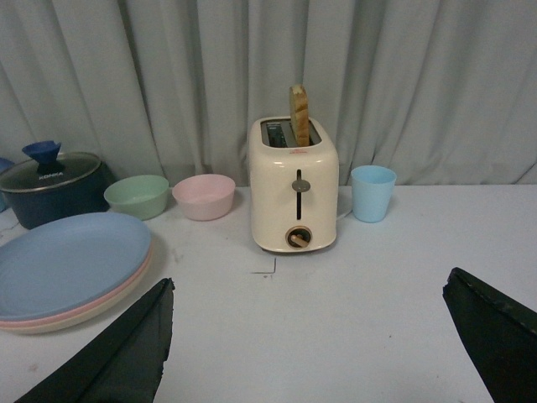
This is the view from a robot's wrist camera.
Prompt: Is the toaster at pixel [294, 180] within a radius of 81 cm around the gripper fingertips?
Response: Yep.

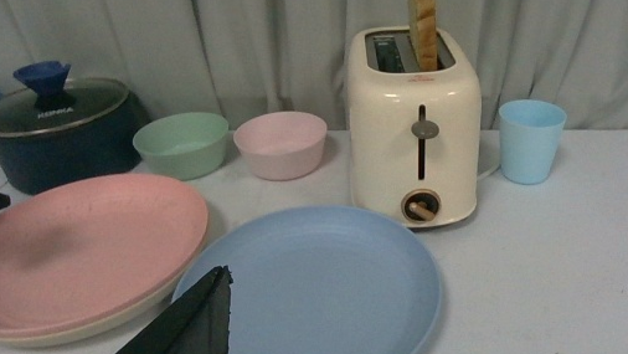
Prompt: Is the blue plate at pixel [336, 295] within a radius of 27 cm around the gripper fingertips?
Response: Nope.

